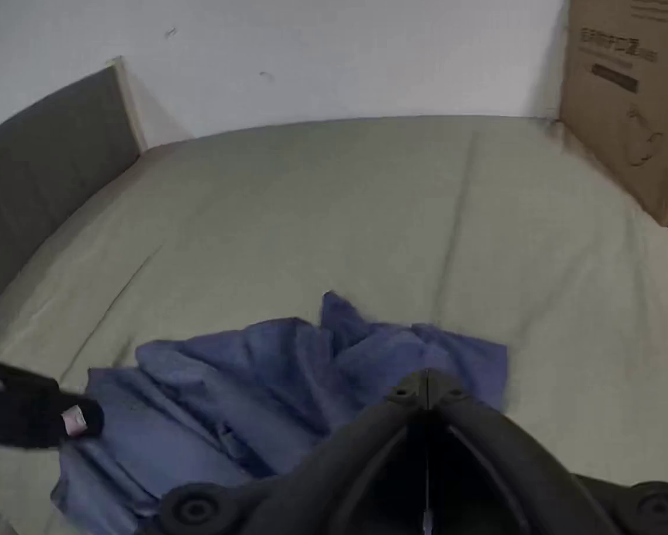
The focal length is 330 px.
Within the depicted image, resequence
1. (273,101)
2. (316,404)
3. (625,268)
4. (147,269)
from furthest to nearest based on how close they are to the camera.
(273,101), (147,269), (625,268), (316,404)

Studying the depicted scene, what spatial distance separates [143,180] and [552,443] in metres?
1.07

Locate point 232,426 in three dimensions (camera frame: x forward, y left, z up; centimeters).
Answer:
(28.8, 10.2, -14.7)

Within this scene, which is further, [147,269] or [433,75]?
[433,75]

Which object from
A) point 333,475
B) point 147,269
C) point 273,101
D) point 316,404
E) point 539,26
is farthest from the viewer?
point 273,101

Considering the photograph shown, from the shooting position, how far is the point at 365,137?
81.1 cm

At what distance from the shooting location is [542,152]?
628 millimetres

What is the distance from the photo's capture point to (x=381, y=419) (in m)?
0.09

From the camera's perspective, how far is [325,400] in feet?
0.94

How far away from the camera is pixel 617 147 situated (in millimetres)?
500

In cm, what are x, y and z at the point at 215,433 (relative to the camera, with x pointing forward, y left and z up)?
(29.4, 12.3, -15.9)

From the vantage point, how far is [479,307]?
0.35 meters

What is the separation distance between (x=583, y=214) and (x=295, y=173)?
57.8cm

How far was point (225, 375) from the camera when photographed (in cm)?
33.1

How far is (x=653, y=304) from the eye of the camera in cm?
28.4

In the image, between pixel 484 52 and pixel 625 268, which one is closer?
pixel 625 268

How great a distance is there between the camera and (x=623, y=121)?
46.5cm

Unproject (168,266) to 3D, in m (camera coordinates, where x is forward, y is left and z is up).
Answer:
(0.527, 0.279, -0.003)

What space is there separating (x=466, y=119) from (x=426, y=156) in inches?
11.83

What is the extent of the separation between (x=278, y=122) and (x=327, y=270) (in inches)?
30.24

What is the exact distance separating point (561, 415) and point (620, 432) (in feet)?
0.21

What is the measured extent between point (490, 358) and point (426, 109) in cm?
84.0

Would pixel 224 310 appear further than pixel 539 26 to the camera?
No
